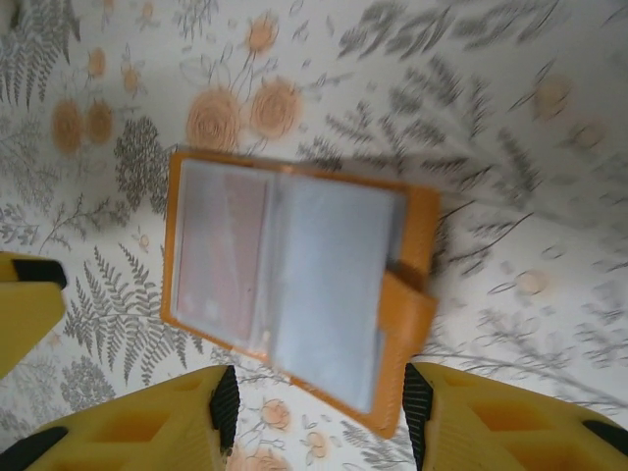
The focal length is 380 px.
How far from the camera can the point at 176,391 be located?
0.075 metres

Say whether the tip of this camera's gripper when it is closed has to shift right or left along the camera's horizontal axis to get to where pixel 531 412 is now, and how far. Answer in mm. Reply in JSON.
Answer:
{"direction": "right", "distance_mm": 36}

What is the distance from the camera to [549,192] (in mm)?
137

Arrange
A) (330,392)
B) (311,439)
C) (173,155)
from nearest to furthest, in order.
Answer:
(330,392) < (311,439) < (173,155)

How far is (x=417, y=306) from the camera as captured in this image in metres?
0.140

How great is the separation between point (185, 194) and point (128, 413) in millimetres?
160

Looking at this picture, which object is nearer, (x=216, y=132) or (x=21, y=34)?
(x=216, y=132)

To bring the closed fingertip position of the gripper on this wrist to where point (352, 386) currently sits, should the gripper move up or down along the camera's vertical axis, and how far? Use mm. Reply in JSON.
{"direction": "down", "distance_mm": 30}

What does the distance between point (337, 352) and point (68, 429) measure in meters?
0.119

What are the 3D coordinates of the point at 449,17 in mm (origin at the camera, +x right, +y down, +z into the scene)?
(52, -85, 148)

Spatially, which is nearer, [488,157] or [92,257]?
[488,157]

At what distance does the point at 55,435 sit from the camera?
2.38 inches

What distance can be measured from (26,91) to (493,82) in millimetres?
345

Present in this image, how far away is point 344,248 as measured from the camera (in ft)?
0.523

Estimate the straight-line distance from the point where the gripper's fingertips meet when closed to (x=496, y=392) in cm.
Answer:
3.9

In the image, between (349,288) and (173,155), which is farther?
(173,155)

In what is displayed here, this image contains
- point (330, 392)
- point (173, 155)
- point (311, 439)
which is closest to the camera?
point (330, 392)

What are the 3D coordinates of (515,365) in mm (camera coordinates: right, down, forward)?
(77, 51, 148)

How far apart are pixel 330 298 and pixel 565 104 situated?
115mm

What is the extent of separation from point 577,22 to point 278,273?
0.153 meters

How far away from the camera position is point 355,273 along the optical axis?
157 mm

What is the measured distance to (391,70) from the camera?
0.529 feet

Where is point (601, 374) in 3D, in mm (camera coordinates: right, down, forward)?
(101, 49, 134)

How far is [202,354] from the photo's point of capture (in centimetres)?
23.2

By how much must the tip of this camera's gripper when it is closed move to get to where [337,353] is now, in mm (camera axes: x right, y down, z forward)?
(8, 16, 75)

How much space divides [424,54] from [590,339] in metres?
0.124

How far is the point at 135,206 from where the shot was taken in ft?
0.821
